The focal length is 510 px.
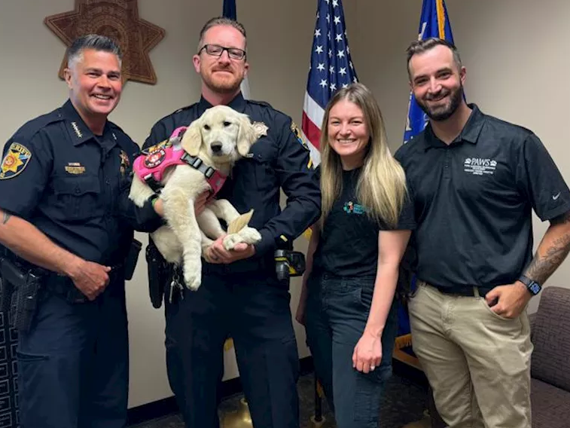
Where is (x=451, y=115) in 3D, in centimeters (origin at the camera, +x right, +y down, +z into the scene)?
(66, -39, 206)

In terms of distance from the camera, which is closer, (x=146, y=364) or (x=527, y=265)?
(x=527, y=265)

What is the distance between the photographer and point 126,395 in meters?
2.22

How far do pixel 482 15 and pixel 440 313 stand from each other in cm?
204

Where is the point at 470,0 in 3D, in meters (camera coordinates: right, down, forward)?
(1.15, -1.33, 3.23)

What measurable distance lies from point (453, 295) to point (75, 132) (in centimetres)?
165

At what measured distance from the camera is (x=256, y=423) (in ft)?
6.70

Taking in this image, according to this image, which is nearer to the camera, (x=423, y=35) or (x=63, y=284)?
(x=63, y=284)

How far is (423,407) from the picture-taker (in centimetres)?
328

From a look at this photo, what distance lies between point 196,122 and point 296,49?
213 centimetres

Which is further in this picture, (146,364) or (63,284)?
(146,364)

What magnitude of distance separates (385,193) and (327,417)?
1.74 metres

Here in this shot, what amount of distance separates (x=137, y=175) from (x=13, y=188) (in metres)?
0.46

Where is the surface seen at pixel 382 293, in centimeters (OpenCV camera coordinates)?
(36, 30, 191)

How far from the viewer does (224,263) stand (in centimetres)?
189

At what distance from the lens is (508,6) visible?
3023 mm

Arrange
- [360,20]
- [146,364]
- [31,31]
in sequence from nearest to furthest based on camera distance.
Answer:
1. [31,31]
2. [146,364]
3. [360,20]

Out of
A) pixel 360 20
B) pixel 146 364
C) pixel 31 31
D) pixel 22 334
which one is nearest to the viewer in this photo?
pixel 22 334

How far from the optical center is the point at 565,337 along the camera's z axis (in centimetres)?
257

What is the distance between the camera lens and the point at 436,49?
2040mm

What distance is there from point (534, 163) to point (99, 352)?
6.25 ft

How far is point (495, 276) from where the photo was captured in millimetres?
1949

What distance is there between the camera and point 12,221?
6.05 ft
